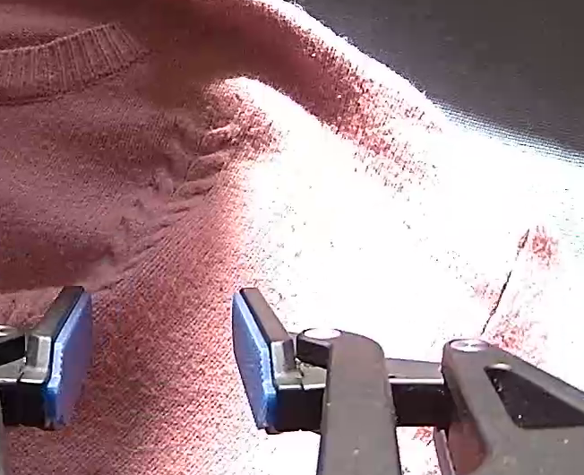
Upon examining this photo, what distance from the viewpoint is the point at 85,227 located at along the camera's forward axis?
0.221m

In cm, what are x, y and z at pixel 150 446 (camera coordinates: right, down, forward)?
(-4.1, 6.5, 19.5)

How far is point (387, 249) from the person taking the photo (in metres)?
0.229

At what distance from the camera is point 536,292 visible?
0.752 ft

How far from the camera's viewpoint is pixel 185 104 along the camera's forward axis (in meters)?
0.240

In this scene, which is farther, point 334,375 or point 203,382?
point 203,382

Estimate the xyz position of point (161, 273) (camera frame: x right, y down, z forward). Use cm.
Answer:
(-4.2, 1.2, 21.6)

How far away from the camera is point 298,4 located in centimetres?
26.9

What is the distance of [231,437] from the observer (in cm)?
19.9

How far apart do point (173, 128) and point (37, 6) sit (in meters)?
0.088

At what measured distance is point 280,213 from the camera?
22.8cm

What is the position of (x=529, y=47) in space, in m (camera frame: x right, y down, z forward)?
(0.106, -0.078, 0.271)

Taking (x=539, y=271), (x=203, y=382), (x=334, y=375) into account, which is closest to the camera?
(x=334, y=375)

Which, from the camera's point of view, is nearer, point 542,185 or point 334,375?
point 334,375

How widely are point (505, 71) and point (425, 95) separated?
0.040 meters

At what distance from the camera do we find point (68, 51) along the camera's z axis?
9.55 inches

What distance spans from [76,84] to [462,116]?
0.495ft

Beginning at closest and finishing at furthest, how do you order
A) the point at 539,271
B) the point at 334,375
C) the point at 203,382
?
the point at 334,375, the point at 203,382, the point at 539,271

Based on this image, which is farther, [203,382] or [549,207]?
[549,207]

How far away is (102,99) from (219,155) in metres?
0.050

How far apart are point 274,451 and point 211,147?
107 millimetres

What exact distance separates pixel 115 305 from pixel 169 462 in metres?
0.054

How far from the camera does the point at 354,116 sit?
0.240 metres
